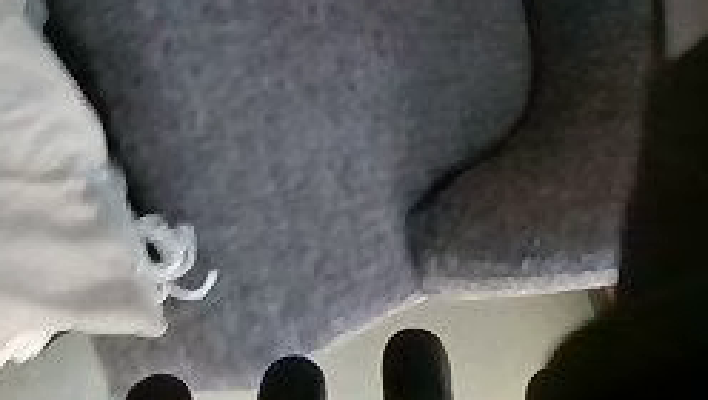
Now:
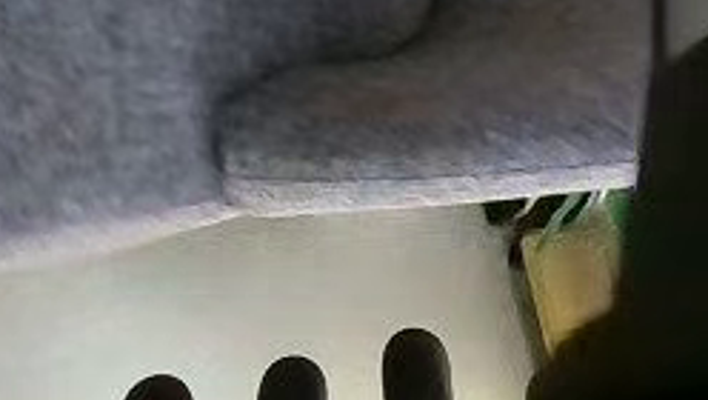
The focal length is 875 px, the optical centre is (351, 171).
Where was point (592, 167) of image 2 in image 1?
out of view
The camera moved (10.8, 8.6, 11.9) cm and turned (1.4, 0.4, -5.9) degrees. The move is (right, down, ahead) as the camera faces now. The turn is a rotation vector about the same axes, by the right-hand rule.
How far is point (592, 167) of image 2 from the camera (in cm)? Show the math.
In image 1: out of view, so can't triangulate
Depth ≈ 48.7 cm
